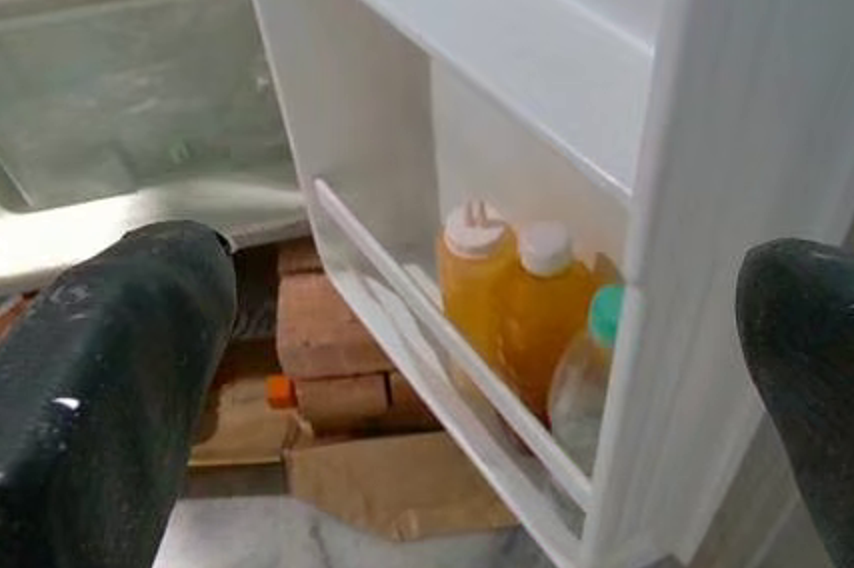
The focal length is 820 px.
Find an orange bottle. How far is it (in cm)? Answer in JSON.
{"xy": [475, 245], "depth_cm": 49.9}
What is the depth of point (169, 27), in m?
0.721
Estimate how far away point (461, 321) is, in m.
0.535
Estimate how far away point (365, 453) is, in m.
0.831
